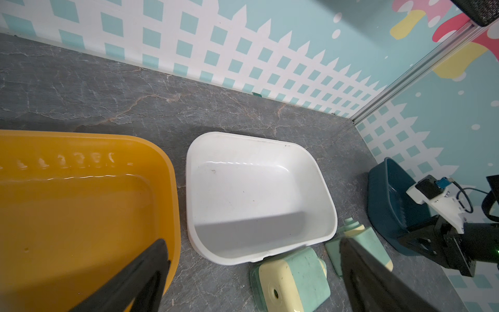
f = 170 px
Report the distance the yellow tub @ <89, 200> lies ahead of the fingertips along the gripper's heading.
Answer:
0.093 meters
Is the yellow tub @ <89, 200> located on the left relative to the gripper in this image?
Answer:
Yep
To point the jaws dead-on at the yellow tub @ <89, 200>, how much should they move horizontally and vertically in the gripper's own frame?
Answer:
Left by 0.187 meters, down by 0.050 meters
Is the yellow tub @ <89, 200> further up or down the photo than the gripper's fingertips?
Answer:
Up
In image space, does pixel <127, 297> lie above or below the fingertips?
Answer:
Below
